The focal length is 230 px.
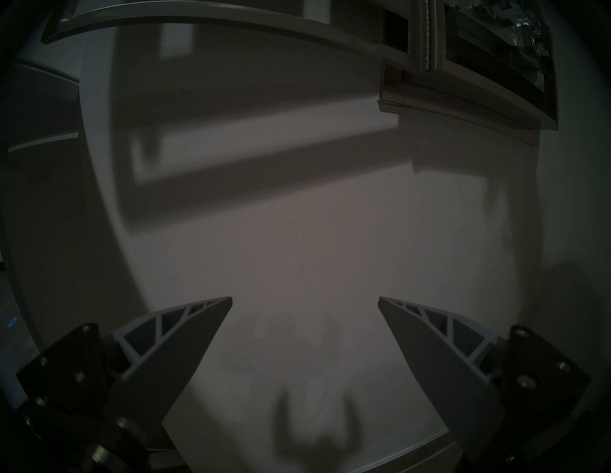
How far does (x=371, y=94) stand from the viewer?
222 mm

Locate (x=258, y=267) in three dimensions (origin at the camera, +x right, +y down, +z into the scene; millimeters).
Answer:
(-48, 32, 240)

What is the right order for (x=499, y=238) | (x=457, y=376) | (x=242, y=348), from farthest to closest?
(x=499, y=238) → (x=242, y=348) → (x=457, y=376)

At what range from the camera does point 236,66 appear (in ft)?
0.597

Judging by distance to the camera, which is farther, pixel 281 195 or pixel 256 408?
pixel 256 408

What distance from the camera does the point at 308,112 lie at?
0.211 metres

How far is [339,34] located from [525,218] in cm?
44.6

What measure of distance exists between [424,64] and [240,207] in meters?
0.217

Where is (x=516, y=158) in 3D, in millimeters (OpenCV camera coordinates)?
(338, -126, 312)

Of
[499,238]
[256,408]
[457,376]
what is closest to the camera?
[457,376]

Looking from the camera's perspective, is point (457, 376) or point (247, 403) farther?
point (247, 403)

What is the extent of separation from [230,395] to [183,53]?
1.243 ft

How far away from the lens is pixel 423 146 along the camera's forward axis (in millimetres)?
256

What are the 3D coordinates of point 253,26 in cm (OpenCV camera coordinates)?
(-3.4, -14.0, 13.1)

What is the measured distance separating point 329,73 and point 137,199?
21.3cm

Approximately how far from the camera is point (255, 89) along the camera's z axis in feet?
0.632

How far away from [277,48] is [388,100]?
4.76 inches

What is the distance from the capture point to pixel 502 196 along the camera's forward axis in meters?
0.322

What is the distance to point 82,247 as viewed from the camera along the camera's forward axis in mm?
183

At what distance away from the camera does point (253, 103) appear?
0.642 feet

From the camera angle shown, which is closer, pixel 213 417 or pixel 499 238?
pixel 213 417

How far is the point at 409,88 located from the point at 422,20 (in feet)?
0.234

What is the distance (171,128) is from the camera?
0.182 m
